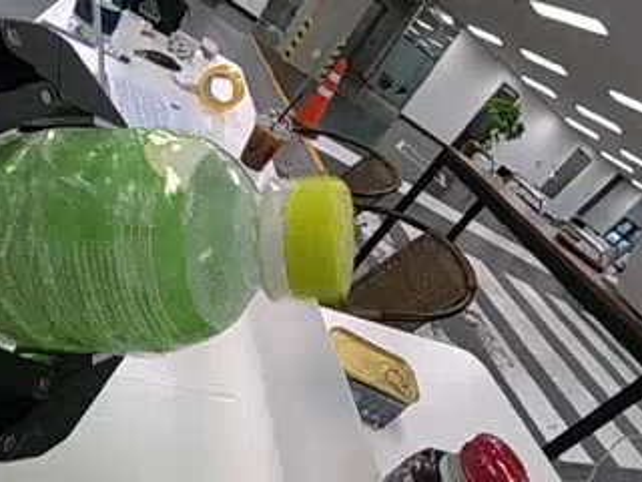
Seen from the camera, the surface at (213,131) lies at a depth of 42 in.
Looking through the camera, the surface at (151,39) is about 53 in away.
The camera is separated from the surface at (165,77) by 46 in.
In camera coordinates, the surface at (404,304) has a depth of 51 in.
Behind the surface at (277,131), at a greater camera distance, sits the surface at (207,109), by 7 in.
